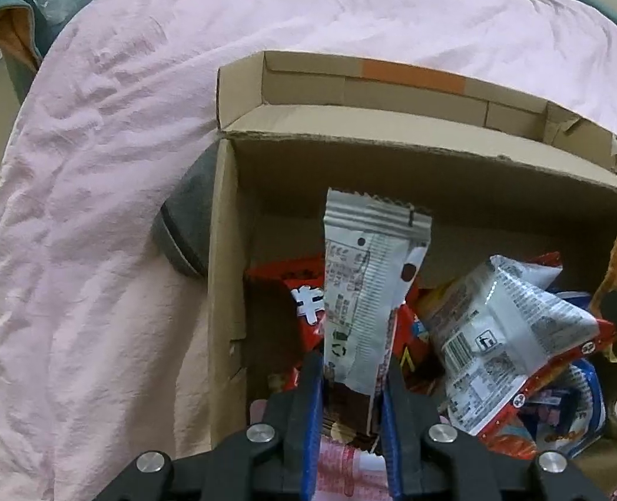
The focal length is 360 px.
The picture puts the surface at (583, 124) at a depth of 24.7 cm.
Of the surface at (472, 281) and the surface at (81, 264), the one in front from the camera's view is the surface at (472, 281).
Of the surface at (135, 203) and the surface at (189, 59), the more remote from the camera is the surface at (189, 59).
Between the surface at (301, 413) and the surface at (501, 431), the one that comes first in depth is the surface at (301, 413).
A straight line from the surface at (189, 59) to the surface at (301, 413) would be 39.8 cm long.
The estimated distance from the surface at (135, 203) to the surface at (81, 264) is 6.8 cm.
